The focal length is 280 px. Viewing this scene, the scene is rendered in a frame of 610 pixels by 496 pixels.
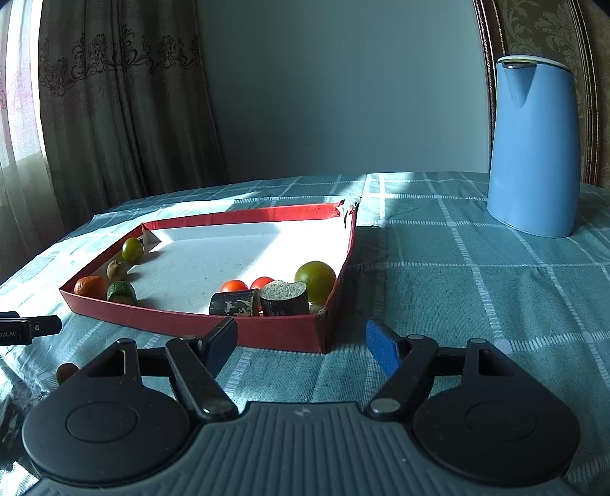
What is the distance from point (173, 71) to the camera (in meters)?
1.029

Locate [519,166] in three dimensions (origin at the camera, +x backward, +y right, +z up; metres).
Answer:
(-0.266, 0.271, 0.108)

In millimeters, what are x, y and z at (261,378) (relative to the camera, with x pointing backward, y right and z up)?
(-173, -26, -81)

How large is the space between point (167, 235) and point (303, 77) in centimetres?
94.6

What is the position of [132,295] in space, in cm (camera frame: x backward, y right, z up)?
(-24.4, -16.6, -4.1)

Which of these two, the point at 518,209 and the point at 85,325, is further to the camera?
the point at 518,209

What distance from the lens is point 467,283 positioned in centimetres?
21.7

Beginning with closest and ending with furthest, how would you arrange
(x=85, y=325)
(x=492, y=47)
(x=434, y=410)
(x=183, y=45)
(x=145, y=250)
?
(x=434, y=410)
(x=85, y=325)
(x=145, y=250)
(x=492, y=47)
(x=183, y=45)

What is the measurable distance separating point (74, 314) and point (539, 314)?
1.548ft

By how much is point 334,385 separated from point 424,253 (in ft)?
0.564

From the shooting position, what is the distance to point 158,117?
1.041 metres

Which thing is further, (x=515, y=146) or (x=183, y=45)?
(x=183, y=45)

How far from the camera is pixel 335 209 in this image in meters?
0.329

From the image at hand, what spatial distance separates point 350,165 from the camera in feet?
3.629

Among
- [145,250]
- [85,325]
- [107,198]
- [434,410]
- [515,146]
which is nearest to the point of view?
[434,410]

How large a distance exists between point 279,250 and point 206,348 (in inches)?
8.63

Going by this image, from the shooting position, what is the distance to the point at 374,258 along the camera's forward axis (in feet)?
0.911

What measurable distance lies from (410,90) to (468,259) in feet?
2.849

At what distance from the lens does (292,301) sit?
0.189m

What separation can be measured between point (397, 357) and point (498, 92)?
0.386m

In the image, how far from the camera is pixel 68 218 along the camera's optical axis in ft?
2.556

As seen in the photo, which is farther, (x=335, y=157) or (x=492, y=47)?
(x=335, y=157)

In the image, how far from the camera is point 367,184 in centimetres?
50.6
